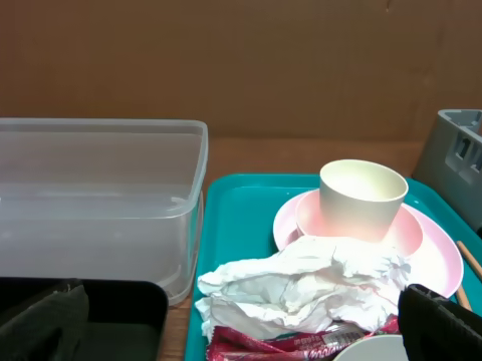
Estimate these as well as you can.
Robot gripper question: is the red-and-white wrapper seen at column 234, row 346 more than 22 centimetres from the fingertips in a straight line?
No.
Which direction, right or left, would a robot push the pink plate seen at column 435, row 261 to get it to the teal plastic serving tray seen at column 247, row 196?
left
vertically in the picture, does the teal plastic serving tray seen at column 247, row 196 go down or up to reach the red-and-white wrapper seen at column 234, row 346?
down
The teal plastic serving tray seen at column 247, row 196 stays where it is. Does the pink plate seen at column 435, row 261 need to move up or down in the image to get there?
up
